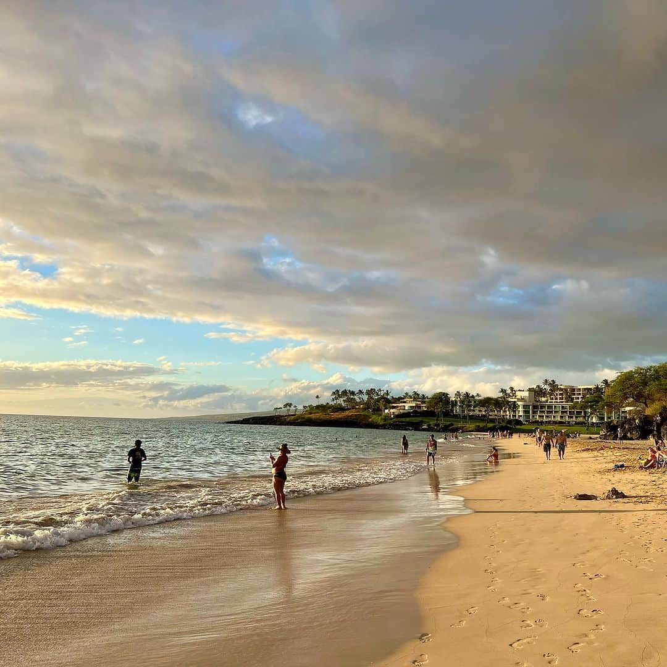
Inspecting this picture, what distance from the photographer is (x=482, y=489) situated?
822 inches

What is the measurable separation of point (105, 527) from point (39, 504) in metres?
4.80

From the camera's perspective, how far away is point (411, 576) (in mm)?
8383

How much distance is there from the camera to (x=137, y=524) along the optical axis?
43.4 ft

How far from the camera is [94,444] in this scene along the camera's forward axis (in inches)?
2167

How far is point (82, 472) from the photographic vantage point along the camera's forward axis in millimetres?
26531

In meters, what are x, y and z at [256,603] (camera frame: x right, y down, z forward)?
(-1.09, 3.81, 7.17)

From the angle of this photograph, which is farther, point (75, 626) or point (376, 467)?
point (376, 467)

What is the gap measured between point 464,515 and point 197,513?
25.4 ft

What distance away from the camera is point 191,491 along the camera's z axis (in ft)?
63.5

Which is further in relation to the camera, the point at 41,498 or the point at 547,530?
the point at 41,498

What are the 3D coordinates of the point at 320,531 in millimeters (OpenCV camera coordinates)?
(-311, 4870, 12469)

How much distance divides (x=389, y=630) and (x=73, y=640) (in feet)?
12.2

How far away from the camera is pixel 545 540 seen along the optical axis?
1037 centimetres

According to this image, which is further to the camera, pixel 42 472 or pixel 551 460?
pixel 551 460

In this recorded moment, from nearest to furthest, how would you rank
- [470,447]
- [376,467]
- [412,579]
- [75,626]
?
[75,626], [412,579], [376,467], [470,447]

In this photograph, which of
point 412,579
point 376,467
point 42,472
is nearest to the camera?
point 412,579

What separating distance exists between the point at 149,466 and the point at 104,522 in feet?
62.4

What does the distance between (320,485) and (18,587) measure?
1497 cm

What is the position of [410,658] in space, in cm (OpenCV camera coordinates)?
(79, 336, 523)

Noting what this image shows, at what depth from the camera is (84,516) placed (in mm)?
13078

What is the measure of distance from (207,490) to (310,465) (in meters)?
14.6

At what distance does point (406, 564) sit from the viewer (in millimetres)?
9188
